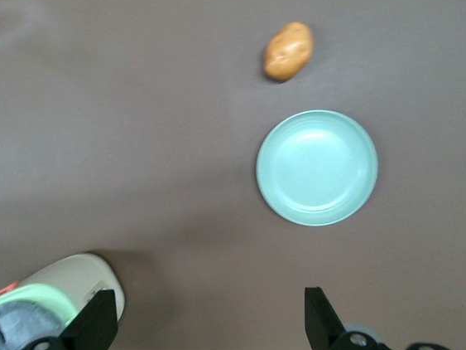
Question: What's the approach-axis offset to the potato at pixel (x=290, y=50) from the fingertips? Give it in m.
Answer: It's 0.367 metres.

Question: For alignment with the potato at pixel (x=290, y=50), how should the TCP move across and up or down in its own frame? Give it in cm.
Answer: You'd move 9.5 centimetres to the right and 20.1 centimetres up.

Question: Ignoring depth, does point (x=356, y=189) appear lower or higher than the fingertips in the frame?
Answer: In the frame, point (x=356, y=189) appears higher than the fingertips.

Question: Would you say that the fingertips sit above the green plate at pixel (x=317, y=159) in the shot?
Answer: No.

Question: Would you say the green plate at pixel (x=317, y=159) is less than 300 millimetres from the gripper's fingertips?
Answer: no

